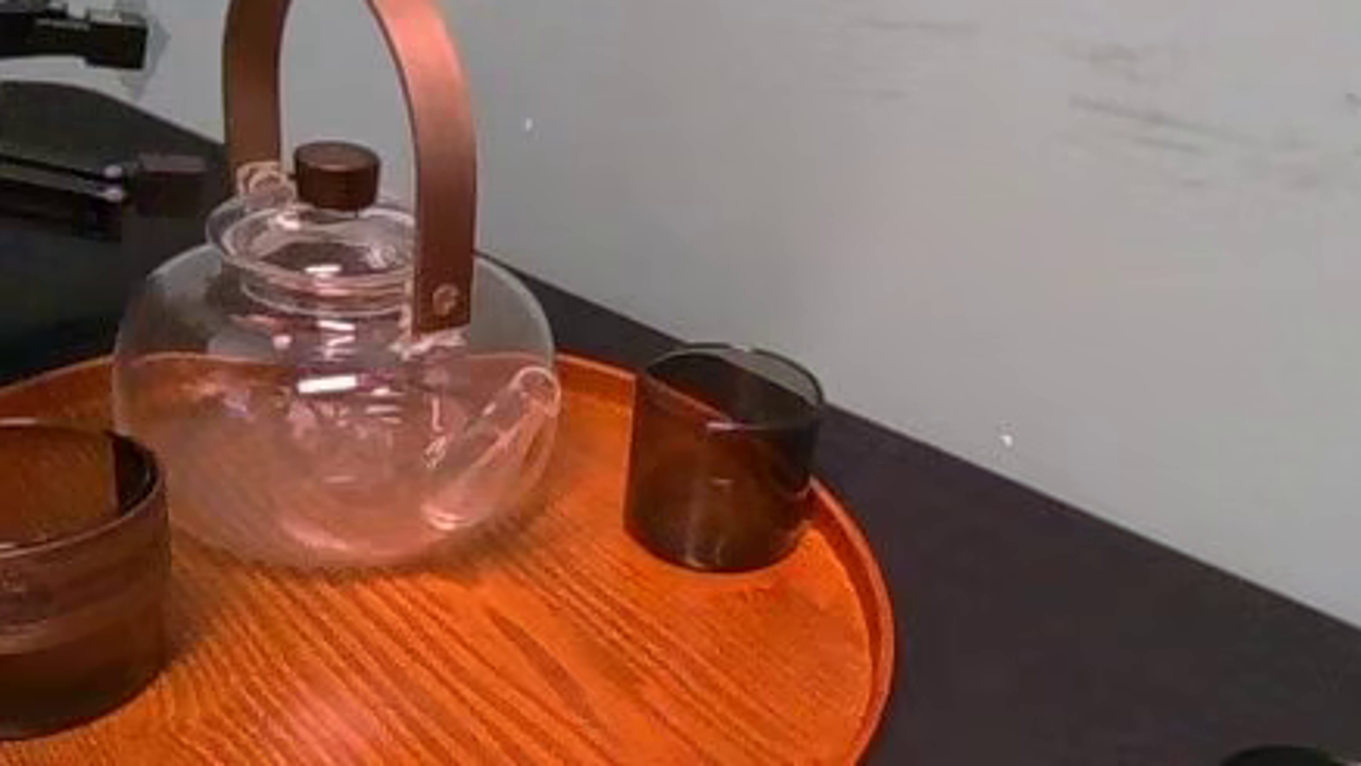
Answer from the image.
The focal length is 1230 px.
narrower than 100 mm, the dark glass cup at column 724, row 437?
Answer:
yes
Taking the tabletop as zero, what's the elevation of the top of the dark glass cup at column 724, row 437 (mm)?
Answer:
62 mm
